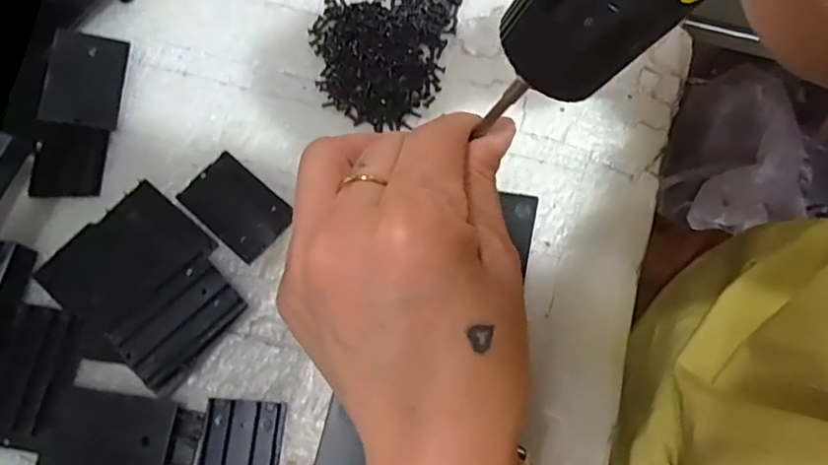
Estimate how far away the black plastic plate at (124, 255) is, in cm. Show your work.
Edges: (61, 307), (182, 212)
Real size: about 7.6 cm
Apparent size = sqrt((182 - 61)^2 + (307 - 212)^2) = 154 px
Focal length: about 570 px
Distance from the camera = focal length * real size / apparent size = 570 * 7.6 / 154 = 28.1 cm
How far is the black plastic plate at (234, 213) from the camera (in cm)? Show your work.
Edges: (200, 172), (275, 240)
Real size: about 5.1 cm
Apparent size = sqrt((275 - 200)^2 + (240 - 172)^2) = 101 px
Distance from the camera = focal length * real size / apparent size = 570 * 5.1 / 101 = 28.8 cm
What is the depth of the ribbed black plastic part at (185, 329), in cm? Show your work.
Edges: (130, 368), (231, 285)
Real size: about 6.0 cm
Apparent size = sqrt((231 - 130)^2 + (368 - 285)^2) = 131 px
Distance from the camera = focal length * real size / apparent size = 570 * 6.0 / 131 = 26.1 cm
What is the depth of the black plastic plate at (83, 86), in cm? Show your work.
Edges: (91, 34), (76, 124)
Real size: about 4.9 cm
Apparent size = sqrt((91 - 76)^2 + (124 - 34)^2) = 91 px
Distance from the camera = focal length * real size / apparent size = 570 * 4.9 / 91 = 30.7 cm
